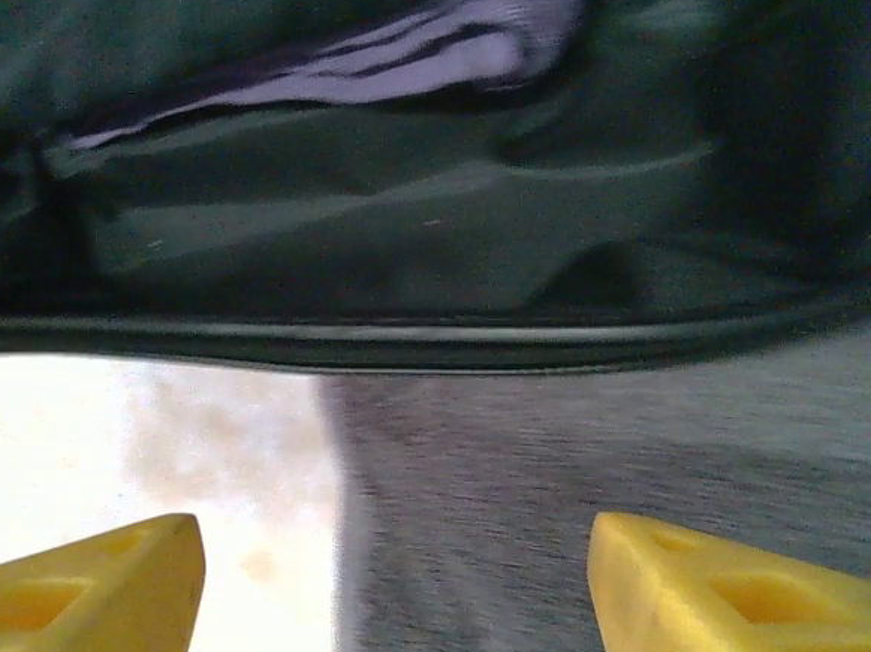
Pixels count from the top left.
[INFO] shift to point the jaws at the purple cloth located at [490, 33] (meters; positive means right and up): (+0.024, +0.073)
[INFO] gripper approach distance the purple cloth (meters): 0.090
